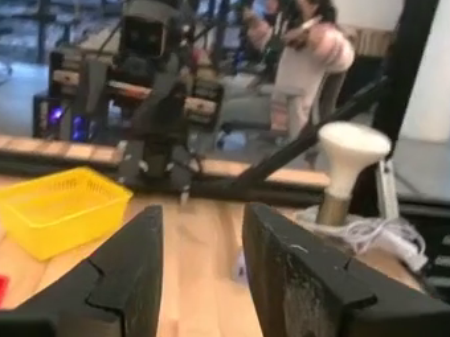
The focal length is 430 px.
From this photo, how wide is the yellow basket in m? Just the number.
0.163

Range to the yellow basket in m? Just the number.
0.596

